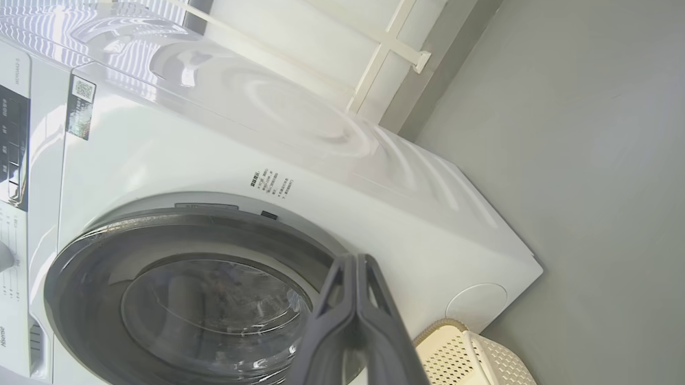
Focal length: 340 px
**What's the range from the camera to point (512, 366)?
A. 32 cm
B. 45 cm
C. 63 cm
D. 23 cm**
B. 45 cm

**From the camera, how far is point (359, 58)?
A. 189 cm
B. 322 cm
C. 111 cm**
C. 111 cm

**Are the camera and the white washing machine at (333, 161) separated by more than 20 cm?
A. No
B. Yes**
B. Yes

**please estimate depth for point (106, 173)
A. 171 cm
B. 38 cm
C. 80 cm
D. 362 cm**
B. 38 cm

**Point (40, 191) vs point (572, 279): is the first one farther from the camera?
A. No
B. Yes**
A. No

